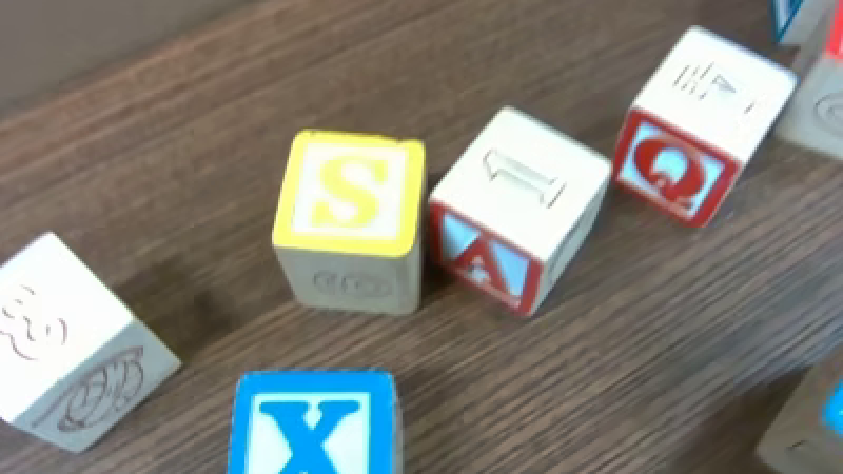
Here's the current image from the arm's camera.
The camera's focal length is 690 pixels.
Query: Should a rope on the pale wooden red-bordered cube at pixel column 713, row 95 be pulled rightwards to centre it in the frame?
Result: no
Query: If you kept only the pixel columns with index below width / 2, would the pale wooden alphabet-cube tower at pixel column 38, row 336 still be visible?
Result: yes
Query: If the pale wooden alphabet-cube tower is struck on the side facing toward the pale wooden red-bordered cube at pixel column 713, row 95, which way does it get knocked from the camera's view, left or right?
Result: left
